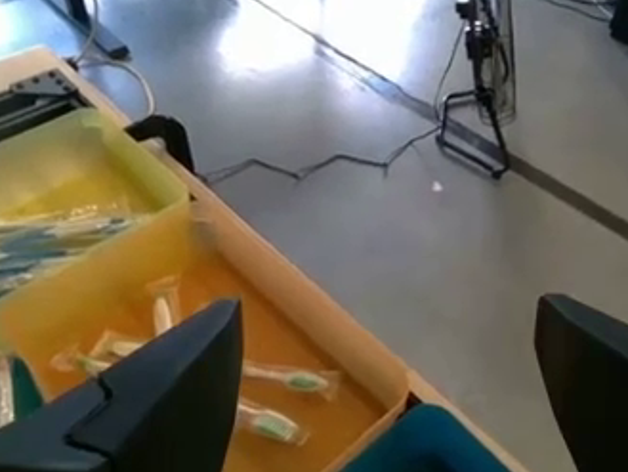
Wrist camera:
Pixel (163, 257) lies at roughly 54 cm from the camera.
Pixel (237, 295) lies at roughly 54 cm from the camera.
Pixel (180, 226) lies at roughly 54 cm from the camera.
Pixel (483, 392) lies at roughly 143 cm from the camera.
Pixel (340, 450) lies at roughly 44 cm from the camera.
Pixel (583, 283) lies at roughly 165 cm from the camera.
